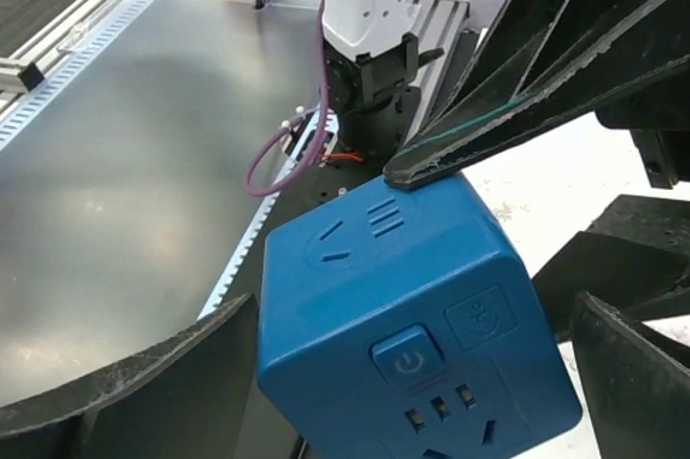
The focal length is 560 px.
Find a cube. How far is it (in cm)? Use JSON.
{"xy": [410, 349], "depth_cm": 11.1}
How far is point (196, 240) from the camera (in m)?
0.55
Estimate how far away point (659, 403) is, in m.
0.10
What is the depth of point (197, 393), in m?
0.11
